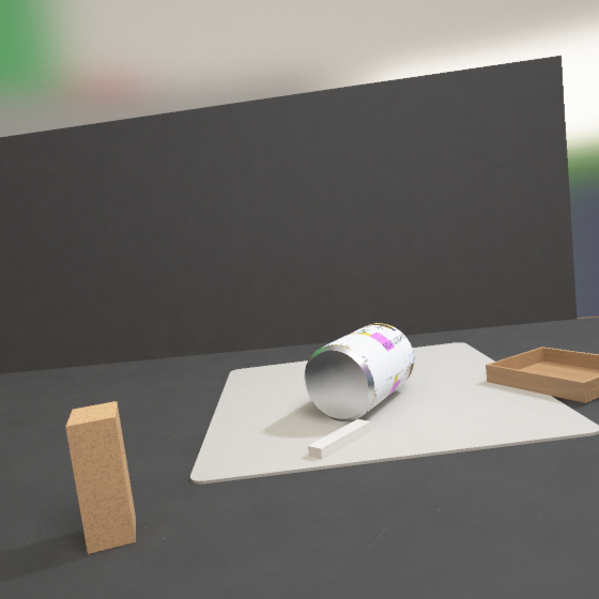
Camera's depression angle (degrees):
7
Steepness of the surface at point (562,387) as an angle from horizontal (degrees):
90
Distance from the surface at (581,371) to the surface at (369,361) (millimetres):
242
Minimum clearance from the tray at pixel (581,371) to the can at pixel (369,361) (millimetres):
77
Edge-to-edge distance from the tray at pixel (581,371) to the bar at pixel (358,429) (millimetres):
172
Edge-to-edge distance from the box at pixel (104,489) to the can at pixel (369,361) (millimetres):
200
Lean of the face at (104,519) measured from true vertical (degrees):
0
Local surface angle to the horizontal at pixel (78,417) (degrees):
1
